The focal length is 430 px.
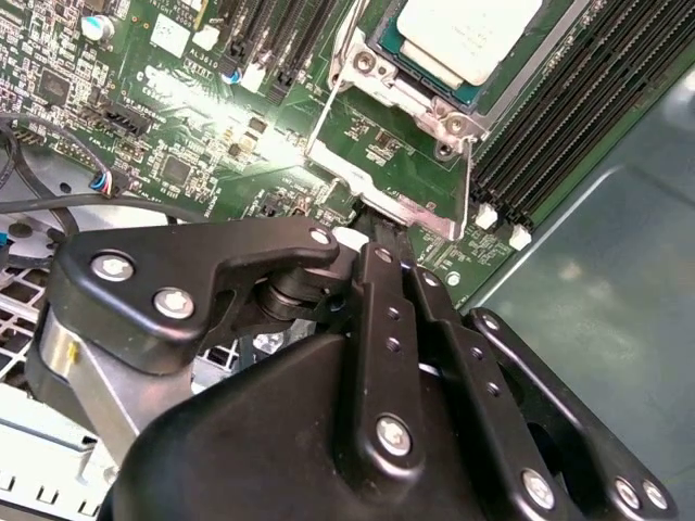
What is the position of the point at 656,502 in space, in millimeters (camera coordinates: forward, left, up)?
(85, -62, -49)

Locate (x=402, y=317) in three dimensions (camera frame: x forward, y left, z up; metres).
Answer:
(0.098, -0.013, -0.014)

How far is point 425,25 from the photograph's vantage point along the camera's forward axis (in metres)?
0.162

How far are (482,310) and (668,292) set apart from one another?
0.072 m

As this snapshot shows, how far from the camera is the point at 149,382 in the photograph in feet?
0.231

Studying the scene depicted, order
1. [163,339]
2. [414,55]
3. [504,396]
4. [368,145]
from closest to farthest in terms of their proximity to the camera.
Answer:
[163,339] → [504,396] → [414,55] → [368,145]

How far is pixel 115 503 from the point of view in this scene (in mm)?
50

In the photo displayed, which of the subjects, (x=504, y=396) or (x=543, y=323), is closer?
(x=504, y=396)

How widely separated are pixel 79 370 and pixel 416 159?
0.526ft

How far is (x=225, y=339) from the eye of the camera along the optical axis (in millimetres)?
102

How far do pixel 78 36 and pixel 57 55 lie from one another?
0.044 feet

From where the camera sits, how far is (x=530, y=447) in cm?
7.6

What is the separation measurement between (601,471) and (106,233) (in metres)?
0.107

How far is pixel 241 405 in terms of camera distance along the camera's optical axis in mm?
66

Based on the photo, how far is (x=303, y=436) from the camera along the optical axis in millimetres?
66

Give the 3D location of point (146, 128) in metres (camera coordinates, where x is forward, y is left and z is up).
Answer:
(0.192, 0.090, 0.058)

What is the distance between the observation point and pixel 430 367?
0.328ft

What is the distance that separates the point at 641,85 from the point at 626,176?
0.038 meters

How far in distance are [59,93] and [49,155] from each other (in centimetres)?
4.2

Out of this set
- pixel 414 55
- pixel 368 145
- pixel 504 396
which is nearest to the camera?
pixel 504 396

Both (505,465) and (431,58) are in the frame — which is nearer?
(505,465)

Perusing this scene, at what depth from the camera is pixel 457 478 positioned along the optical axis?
0.238 ft
